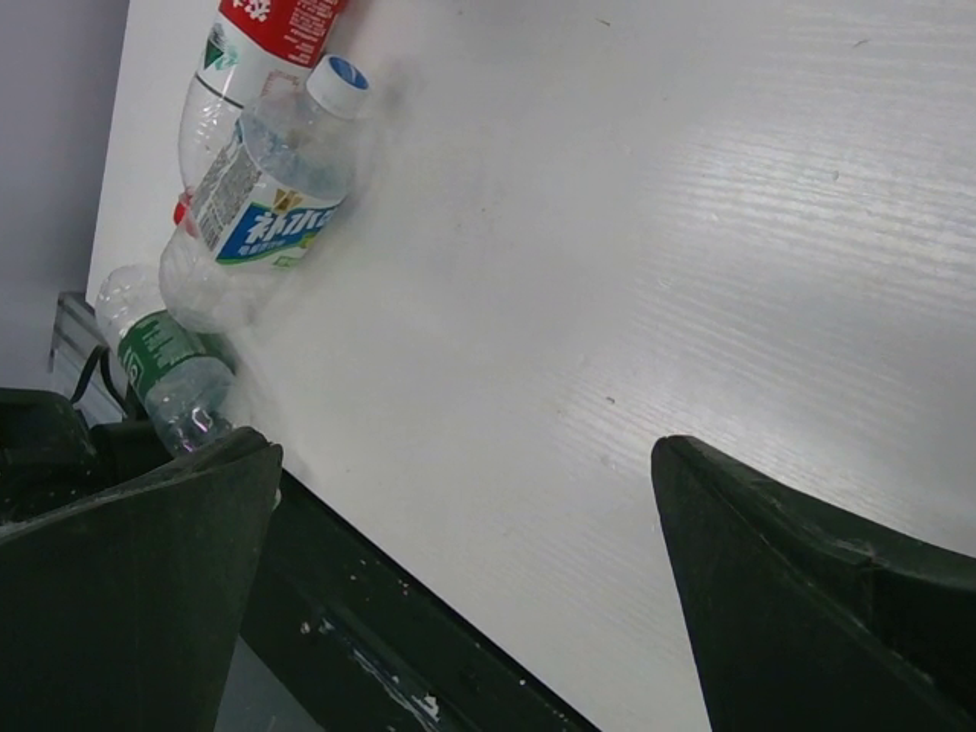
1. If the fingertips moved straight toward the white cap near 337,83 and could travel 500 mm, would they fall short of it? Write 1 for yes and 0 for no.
0
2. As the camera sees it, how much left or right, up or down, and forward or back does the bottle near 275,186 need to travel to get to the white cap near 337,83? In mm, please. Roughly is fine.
37 right, 51 up and 15 back
